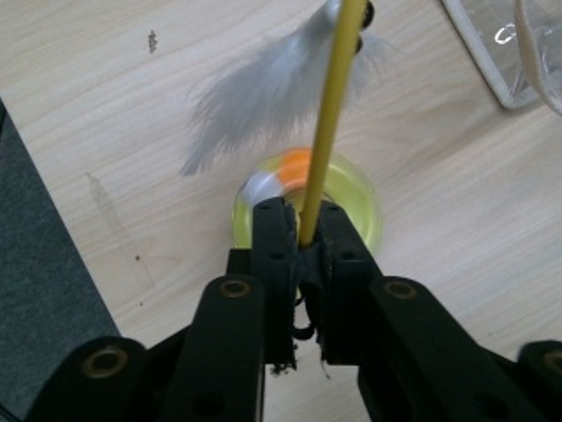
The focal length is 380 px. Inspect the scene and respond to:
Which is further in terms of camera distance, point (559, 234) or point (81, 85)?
point (559, 234)

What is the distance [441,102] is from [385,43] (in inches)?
2.33

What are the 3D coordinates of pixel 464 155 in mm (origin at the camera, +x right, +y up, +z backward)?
(132, 40, -281)

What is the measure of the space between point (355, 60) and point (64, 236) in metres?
0.819

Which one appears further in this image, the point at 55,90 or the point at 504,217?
the point at 504,217

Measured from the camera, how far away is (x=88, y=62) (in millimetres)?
258

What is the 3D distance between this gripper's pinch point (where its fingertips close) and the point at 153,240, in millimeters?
175

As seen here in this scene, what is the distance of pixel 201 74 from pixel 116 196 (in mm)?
103

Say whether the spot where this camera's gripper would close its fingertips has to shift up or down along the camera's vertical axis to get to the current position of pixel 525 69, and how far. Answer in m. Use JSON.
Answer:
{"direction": "up", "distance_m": 0.077}

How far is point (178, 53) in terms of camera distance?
0.865 ft

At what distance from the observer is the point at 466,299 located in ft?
0.914

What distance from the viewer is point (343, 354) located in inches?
3.35

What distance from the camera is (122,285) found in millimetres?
257

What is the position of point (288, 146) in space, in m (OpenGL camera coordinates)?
(0.005, 0.045, -0.269)

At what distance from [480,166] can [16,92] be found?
13.12 inches

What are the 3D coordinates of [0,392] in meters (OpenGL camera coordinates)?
(-0.651, -0.423, -0.843)

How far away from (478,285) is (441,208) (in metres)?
0.062

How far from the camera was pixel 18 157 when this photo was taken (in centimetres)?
84.4

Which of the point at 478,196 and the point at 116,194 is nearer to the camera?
the point at 116,194

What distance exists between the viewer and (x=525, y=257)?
0.284 m

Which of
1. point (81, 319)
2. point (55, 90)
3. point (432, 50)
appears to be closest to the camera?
point (55, 90)

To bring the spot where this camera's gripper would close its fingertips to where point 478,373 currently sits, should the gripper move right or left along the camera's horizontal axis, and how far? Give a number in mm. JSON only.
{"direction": "right", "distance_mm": 23}

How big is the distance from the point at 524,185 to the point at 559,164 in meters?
0.031

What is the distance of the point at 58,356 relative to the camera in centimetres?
85.5

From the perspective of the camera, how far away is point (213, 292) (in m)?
0.073

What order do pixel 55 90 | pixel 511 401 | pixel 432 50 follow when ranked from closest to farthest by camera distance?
pixel 511 401, pixel 55 90, pixel 432 50

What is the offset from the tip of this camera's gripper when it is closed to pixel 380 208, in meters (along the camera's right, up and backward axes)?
(0.065, 0.008, -0.161)
